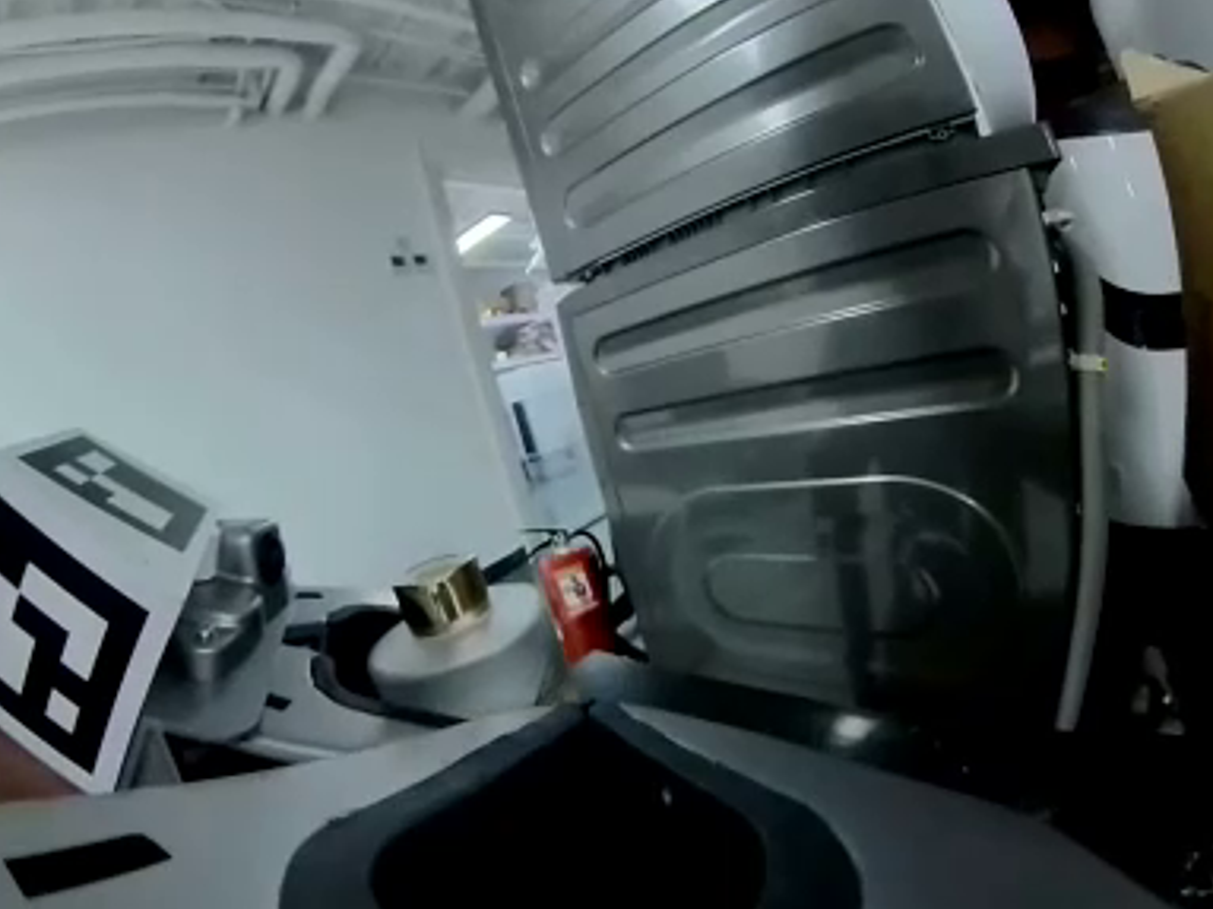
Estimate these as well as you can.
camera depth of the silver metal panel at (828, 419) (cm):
39.8
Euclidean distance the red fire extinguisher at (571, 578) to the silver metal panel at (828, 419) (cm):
65.2
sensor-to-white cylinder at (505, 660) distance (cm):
13.6
